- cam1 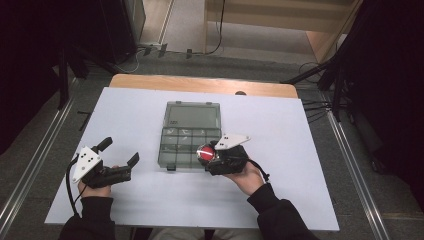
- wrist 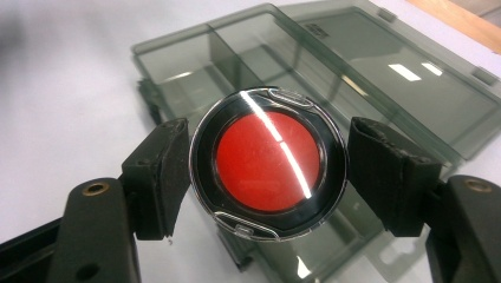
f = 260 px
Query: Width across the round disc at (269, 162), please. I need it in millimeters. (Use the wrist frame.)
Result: 33
